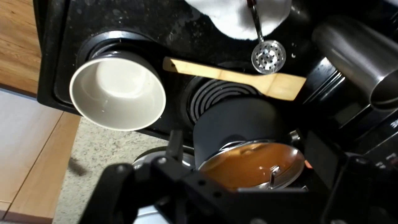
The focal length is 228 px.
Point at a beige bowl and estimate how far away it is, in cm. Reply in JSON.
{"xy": [118, 93], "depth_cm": 46.9}
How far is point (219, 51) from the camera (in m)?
0.447
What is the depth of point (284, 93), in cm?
49.6
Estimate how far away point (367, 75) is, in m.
0.319
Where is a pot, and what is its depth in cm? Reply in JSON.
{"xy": [239, 121], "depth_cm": 43.5}
